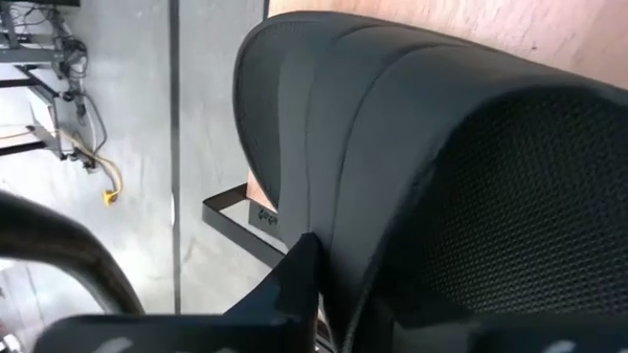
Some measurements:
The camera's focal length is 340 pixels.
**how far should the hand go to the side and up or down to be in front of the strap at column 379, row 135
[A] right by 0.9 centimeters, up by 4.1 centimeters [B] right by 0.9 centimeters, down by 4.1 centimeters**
[A]

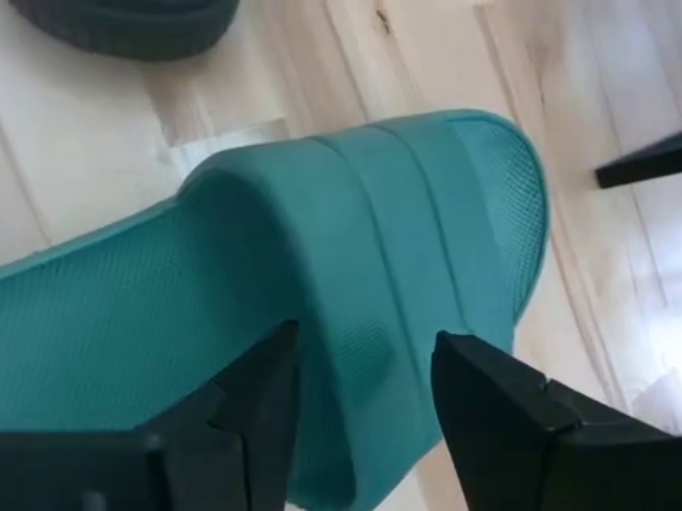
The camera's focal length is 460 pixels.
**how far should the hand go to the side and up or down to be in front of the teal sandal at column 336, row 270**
left by 0.8 centimeters, up by 1.7 centimeters

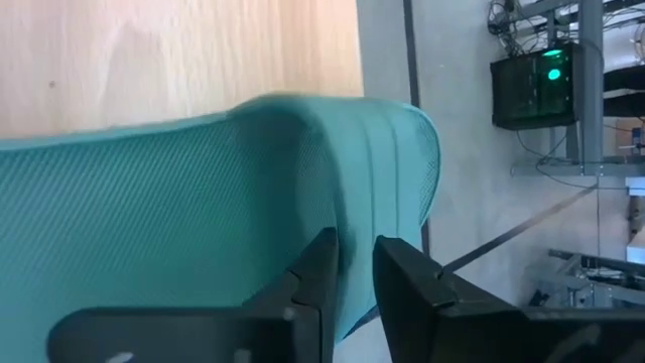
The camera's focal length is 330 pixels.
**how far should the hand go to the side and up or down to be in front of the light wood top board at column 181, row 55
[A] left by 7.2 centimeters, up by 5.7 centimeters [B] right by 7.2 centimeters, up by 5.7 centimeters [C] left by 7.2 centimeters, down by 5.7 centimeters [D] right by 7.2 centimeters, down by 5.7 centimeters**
[A]

